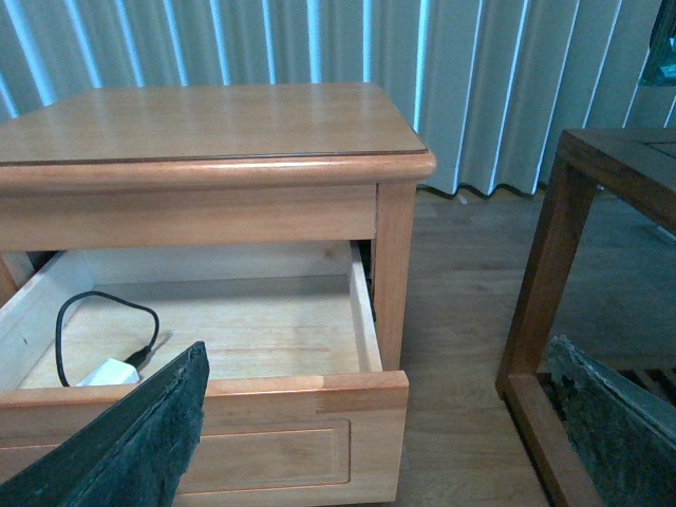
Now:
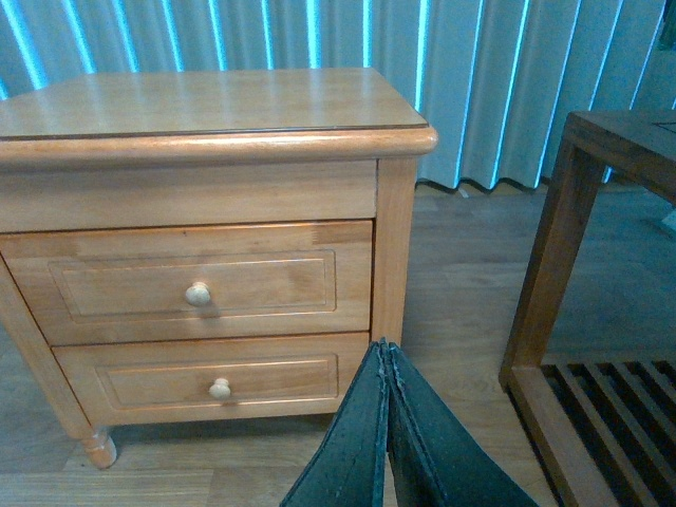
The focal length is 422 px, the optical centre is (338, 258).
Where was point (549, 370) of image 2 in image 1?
[545, 378]
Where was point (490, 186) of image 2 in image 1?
[488, 192]
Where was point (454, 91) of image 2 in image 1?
[453, 97]
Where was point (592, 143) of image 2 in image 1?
[585, 162]
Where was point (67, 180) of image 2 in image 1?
[74, 202]
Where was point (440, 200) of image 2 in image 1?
[439, 206]
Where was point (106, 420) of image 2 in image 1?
hidden
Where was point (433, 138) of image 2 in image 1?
[432, 164]
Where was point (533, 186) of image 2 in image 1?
[531, 192]
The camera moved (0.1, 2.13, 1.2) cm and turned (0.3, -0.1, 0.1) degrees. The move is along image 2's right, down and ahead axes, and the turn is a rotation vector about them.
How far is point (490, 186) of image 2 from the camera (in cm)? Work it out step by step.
Match in image 1: (488, 192)
Lens distortion: small
Corrected for the turn = (488, 192) rotated by (-0.3, 0.1, -0.1) degrees = (489, 194)
Shift in y = 194 - 186 = 8 px, too small to triangulate
Depth ~ 145.3 cm
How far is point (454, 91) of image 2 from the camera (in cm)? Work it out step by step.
Match in image 1: (453, 97)
Lens distortion: small
Corrected for the turn = (453, 97) rotated by (-0.3, 0.1, -0.1) degrees = (453, 99)
Shift in y = 99 - 91 = 8 px, too small to triangulate
Depth ~ 129.2 cm
